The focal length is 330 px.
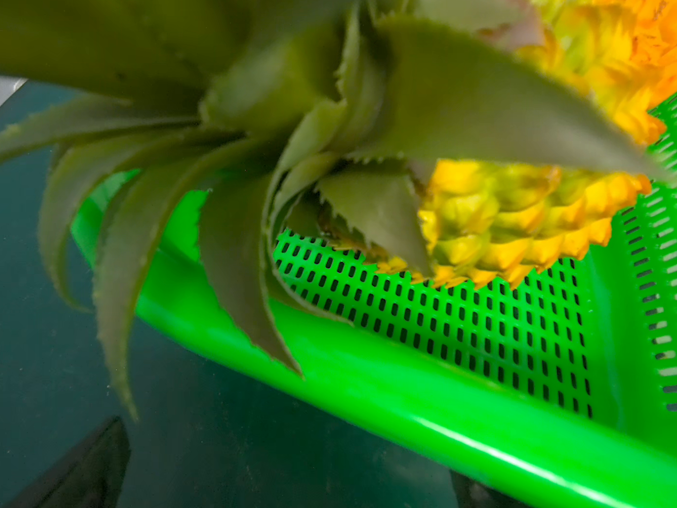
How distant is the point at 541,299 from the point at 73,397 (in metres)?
0.23

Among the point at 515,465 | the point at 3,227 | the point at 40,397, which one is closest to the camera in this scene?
the point at 515,465

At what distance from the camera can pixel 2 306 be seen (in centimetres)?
13.9

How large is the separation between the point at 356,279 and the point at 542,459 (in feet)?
0.38

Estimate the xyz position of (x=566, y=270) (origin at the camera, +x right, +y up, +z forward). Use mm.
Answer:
(127, -9, 210)

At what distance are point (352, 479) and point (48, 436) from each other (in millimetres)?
124

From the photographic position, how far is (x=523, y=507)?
74 mm

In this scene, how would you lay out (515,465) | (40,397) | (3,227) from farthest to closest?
1. (3,227)
2. (40,397)
3. (515,465)

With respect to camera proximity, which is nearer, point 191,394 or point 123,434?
point 123,434

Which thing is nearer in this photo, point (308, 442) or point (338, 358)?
point (338, 358)

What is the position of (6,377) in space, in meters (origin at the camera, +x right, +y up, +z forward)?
(-0.147, -0.052, 0.124)

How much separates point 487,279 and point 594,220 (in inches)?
1.18

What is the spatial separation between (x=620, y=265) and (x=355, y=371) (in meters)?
0.20

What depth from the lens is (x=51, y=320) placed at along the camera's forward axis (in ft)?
0.46

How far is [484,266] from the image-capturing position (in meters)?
0.10

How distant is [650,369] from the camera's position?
0.561 feet

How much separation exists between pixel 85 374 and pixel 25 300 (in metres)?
0.05

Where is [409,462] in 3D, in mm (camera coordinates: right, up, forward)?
(28, -80, 141)

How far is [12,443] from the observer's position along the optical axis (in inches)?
4.44

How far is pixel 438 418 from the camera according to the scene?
0.07 metres

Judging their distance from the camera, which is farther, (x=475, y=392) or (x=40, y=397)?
(x=40, y=397)

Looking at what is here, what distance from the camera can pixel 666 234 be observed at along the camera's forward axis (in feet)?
0.63

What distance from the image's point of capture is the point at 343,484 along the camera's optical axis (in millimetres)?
132
